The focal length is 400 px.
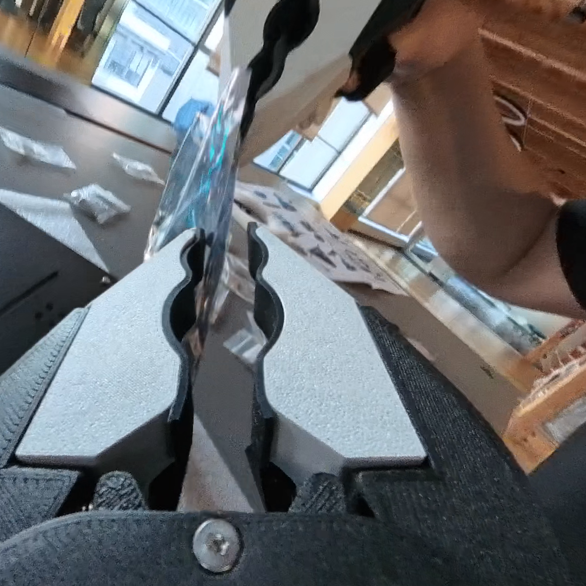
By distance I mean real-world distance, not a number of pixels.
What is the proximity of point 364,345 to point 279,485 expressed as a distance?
0.522ft

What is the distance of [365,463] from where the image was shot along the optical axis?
68 millimetres

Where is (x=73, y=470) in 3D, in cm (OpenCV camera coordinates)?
(-3.5, 2.8, 6.0)

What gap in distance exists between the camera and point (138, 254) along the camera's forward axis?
0.317m

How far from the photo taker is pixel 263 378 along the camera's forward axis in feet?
0.257

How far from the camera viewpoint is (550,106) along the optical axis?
212.69 inches

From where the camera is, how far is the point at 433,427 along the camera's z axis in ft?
0.245

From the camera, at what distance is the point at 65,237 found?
10.29 inches

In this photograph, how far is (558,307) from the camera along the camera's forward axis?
0.398m

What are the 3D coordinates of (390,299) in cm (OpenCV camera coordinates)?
(17.5, 0.8, 81.0)

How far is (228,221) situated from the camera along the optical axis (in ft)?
0.500

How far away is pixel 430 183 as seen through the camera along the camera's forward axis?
337 mm

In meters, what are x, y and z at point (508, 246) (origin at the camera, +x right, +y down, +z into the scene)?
(0.177, -0.042, 0.373)
